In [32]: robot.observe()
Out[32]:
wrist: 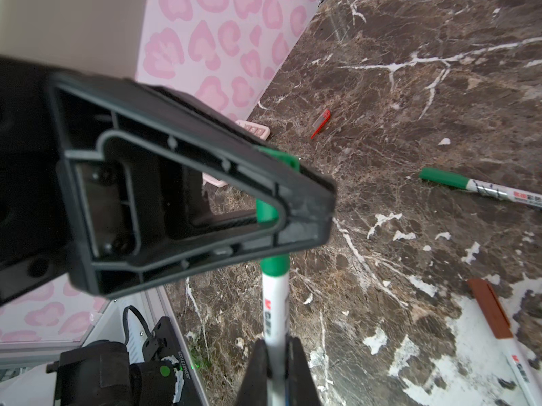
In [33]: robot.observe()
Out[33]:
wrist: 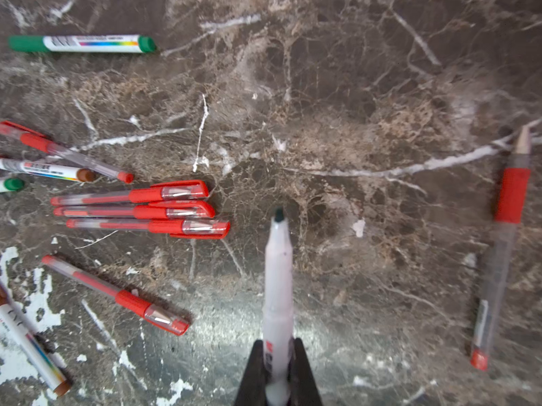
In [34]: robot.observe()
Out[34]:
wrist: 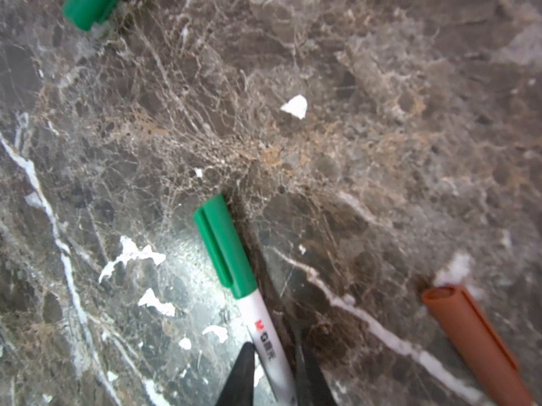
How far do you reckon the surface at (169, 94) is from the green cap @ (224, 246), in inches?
The distance is about 3 inches.

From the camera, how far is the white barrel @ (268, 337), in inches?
Maybe 4 inches.

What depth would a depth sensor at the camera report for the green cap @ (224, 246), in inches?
Approximately 4 inches.

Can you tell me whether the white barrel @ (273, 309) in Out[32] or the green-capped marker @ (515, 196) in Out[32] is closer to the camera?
Should be the white barrel.

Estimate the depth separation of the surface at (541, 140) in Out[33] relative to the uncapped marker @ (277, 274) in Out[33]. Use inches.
Around 2 inches, I think.

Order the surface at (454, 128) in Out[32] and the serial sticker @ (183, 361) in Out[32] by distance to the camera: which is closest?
The surface at (454, 128) in Out[32] is closer.

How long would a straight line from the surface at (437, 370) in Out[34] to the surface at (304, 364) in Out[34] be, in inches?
Roughly 2 inches.

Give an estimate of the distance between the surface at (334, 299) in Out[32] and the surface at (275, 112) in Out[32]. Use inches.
About 13 inches.

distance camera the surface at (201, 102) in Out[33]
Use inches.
7 inches or so.

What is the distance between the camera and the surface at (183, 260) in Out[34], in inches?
About 4 inches.

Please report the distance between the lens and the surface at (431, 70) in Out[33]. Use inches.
It's about 6 inches away.

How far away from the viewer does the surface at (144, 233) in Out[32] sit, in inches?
It's roughly 3 inches from the lens.

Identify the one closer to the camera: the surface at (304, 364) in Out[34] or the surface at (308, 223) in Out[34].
The surface at (304, 364) in Out[34], by the look of it.

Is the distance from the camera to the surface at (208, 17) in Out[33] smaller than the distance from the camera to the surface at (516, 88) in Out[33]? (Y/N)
N

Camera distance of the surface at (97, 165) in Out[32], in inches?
Roughly 3 inches.

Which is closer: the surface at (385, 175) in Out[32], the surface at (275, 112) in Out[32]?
The surface at (385, 175) in Out[32] is nearer the lens.

